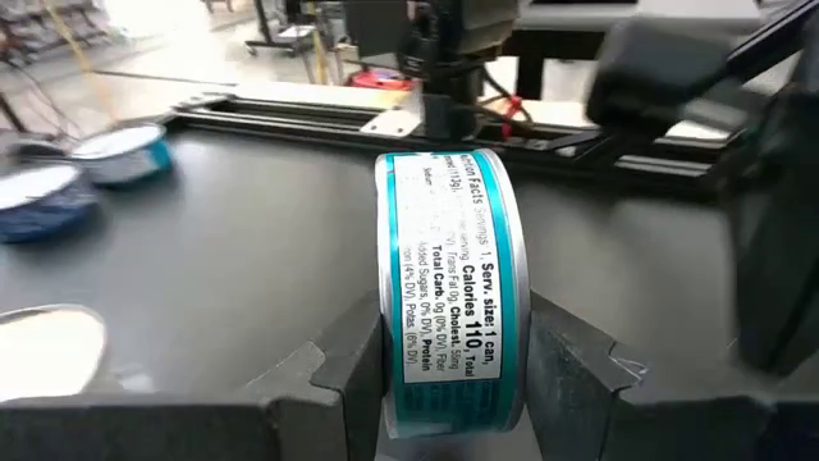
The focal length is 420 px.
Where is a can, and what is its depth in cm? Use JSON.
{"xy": [451, 288], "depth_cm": 8.9}
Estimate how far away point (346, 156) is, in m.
0.43
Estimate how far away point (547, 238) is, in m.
0.30
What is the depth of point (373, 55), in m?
3.22
